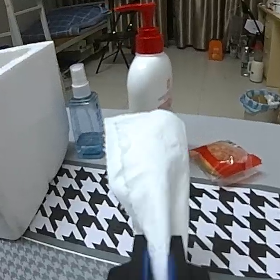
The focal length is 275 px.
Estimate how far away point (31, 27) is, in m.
2.81
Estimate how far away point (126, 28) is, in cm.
294.0
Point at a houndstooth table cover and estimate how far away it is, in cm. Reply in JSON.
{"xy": [268, 225], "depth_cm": 26.7}
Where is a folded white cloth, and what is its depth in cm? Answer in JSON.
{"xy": [153, 172], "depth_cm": 12.2}
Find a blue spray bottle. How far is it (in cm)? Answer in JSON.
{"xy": [85, 118], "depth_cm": 33.6}
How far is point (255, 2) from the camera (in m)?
2.87
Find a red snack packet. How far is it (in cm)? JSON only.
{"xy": [226, 159], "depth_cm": 31.7}
